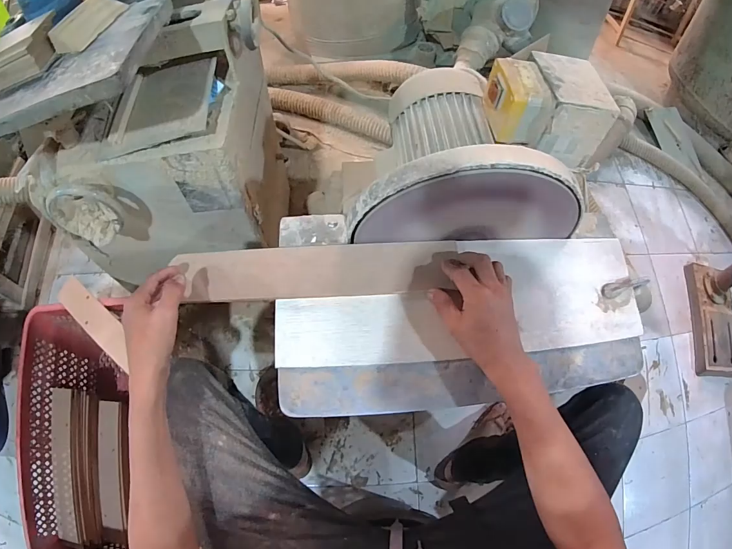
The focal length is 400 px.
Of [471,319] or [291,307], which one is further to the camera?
[291,307]

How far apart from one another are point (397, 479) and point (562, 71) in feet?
2.94

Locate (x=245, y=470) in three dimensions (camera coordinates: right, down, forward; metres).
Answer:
(-0.148, 0.240, 0.428)

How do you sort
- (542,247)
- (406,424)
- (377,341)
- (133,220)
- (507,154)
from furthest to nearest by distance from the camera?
(406,424)
(133,220)
(542,247)
(377,341)
(507,154)

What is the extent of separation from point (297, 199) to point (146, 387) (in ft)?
2.83

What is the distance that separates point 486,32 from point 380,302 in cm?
107.6

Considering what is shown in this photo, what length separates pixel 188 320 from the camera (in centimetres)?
100.6

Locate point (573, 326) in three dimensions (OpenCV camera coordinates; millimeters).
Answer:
(268, 67, 461)

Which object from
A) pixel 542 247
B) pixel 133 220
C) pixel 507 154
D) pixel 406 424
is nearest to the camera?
pixel 507 154

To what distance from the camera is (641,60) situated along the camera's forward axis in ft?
5.44

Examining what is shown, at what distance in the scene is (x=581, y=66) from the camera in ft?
1.35

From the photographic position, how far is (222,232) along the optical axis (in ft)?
2.28

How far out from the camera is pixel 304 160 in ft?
3.97

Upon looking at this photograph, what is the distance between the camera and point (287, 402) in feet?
1.42

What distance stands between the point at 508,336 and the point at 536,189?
6.42 inches

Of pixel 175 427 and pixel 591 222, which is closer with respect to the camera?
pixel 175 427

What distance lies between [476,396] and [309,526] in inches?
10.21

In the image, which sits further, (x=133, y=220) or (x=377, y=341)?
(x=133, y=220)

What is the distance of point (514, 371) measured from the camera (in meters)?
0.39

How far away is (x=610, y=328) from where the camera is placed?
0.46m

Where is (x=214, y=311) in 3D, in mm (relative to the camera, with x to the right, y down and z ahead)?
(-411, 101, 1017)

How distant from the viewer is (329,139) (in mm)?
1241

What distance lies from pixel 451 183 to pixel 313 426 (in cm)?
72.7
